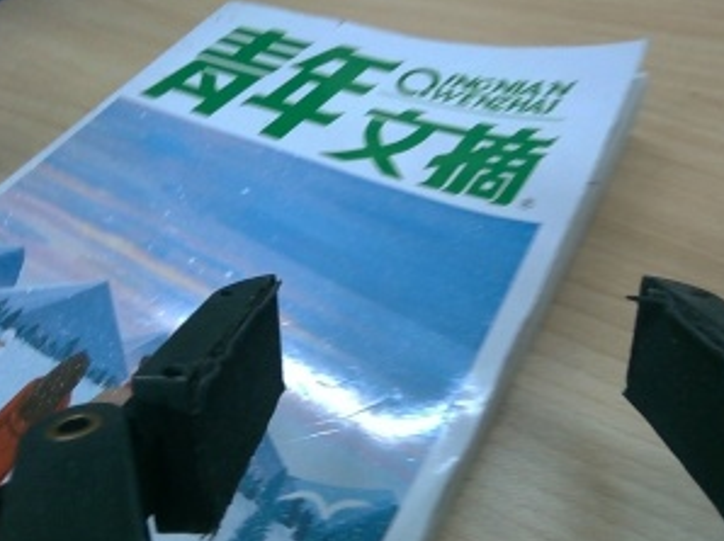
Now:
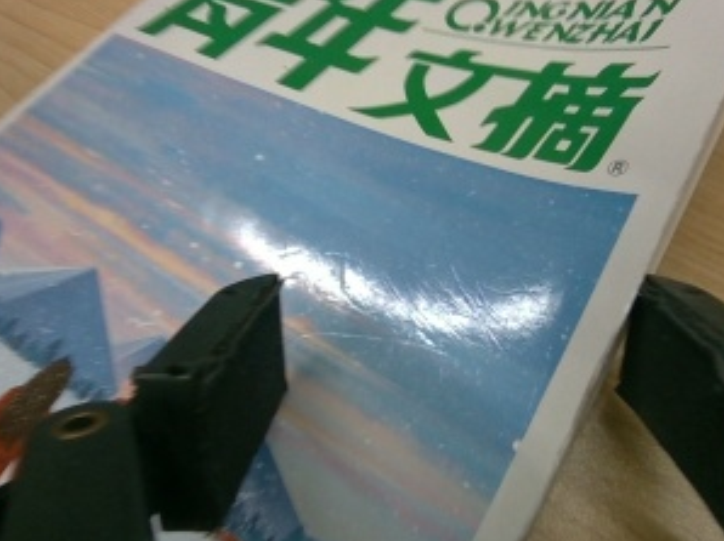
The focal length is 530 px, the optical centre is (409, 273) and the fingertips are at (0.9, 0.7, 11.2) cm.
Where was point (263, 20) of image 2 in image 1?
[248, 85]
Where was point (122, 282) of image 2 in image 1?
[131, 291]
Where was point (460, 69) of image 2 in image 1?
[408, 124]
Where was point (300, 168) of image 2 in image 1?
[280, 199]
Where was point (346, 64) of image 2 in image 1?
[317, 118]
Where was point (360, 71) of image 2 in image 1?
[328, 124]
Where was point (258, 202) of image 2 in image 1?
[245, 226]
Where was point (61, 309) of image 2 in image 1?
[78, 314]
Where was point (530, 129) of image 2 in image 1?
[463, 172]
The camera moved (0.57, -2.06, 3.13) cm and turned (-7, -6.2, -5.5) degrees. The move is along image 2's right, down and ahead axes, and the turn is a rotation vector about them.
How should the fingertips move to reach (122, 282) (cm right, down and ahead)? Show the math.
In image 1: (131, 291)
Lens distortion: small
Without the rotation = (131, 291) rotated by (7, 6.2, 5.5) degrees = (202, 204)
Shift in x = 202 - 122 = 80 px
Pixels from centre = 202 - 409 = -207 px
Depth = (focal length * move right - pixels from centre * move ahead) / shift = (530 * 0.57 - (-207) * 3.13) / 80 = (302.1 - (-647.91)) / 80 = 950.01 / 80 = 11.9 cm
Right of the camera = (x - centre x) * depth / focal length = (122 - 409) * 11.9 / 530 = -6.4 cm
Down from the camera = (y - centre y) * depth / focal length = (282 - 273) * 11.9 / 530 = 0.2 cm
Offset = (right, down, depth) - fingertips = (-6.4, 0.2, 11.9) - (0.9, 0.7, 11.2) = (-7.3, -0.5, 0.7) cm
Between the fingers? no
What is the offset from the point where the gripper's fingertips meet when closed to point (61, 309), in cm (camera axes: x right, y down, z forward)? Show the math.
In image 1: (78, 314)
Lens distortion: small
Without the rotation = (78, 314) rotated by (7, 6.2, 5.5) degrees = (153, 221)
Shift in x = 153 - 61 = 92 px
Pixels from centre = 153 - 409 = -256 px
Depth = (focal length * move right - pixels from centre * move ahead) / shift = (530 * 0.57 - (-256) * 3.13) / 92 = (302.1 - (-801.28)) / 92 = 1103.38 / 92 = 12.0 cm
Right of the camera = (x - centre x) * depth / focal length = (61 - 409) * 12.0 / 530 = -7.9 cm
Down from the camera = (y - centre y) * depth / focal length = (309 - 273) * 12.0 / 530 = 0.8 cm
Offset = (right, down, depth) - fingertips = (-7.9, 0.8, 12.0) - (0.9, 0.7, 11.2) = (-8.8, 0.1, 0.8) cm
Between the fingers? no
